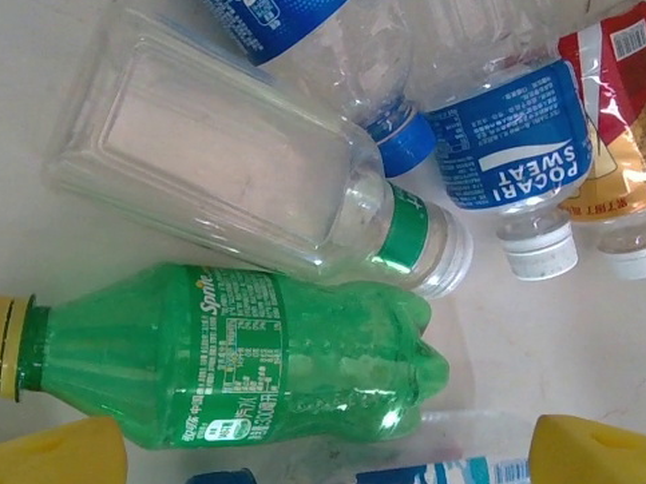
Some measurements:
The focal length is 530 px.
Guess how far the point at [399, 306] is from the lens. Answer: ~19.6 cm
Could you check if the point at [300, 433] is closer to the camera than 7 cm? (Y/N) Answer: N
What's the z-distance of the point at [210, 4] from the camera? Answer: ~17.7 cm
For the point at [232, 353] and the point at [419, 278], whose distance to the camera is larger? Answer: The point at [419, 278]
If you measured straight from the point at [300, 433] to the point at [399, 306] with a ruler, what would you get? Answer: ~5.8 cm
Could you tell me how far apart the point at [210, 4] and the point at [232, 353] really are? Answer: ~11.5 cm
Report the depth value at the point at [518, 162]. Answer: ~20.6 cm
